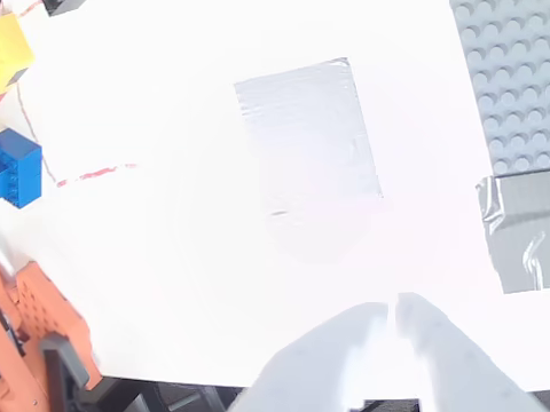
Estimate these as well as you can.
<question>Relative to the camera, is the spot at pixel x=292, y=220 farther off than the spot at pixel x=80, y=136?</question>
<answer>No.</answer>
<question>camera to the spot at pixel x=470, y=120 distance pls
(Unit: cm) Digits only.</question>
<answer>21.2</answer>
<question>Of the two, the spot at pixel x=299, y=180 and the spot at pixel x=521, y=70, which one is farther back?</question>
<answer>spot at pixel x=299, y=180</answer>
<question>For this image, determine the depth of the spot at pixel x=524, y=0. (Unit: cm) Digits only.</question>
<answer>18.3</answer>
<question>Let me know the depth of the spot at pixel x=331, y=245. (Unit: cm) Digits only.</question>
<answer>26.1</answer>
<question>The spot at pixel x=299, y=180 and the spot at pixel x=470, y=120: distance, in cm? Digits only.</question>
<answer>7.5</answer>
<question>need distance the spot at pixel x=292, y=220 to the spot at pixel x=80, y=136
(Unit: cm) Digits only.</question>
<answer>12.3</answer>
